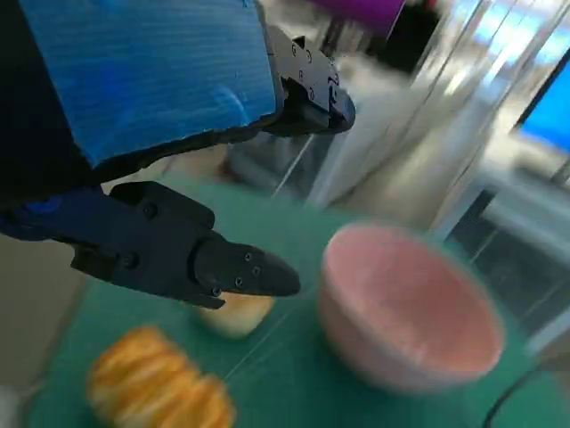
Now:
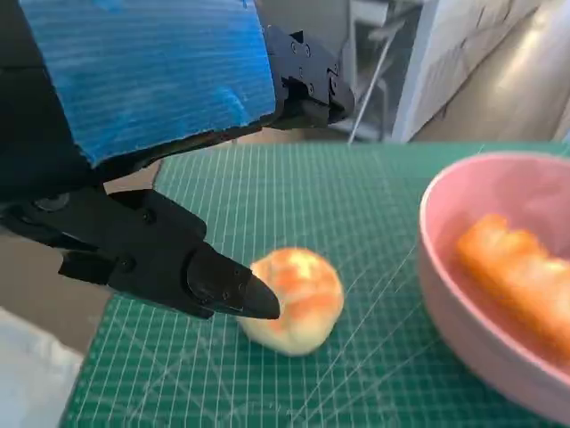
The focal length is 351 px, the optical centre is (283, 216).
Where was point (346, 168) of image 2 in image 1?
[276, 219]
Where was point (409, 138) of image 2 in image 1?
[316, 212]
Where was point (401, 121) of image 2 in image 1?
[313, 196]
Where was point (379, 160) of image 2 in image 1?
[300, 220]
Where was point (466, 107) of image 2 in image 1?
[364, 198]
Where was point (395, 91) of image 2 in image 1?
[313, 171]
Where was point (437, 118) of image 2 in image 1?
[341, 201]
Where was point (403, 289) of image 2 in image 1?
[306, 308]
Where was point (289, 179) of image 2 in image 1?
[233, 218]
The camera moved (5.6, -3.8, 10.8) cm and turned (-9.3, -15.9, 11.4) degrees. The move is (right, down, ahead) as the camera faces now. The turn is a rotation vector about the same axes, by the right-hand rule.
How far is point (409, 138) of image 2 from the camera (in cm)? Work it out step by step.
Same point in image 1: (316, 212)
Lens distortion: small
Corrected for the turn = (316, 212) rotated by (9.3, 15.9, -11.4) degrees = (413, 135)
Shift in x = 413 − 409 = 4 px, too small to triangulate
Depth by eye ≈ 146.9 cm
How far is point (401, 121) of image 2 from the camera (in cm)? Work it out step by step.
Same point in image 1: (313, 196)
Lens distortion: small
Corrected for the turn = (313, 196) rotated by (9.3, 15.9, -11.4) degrees = (407, 118)
Shift in x = 407 − 401 = 6 px, too small to triangulate
Depth by eye ≈ 132.5 cm
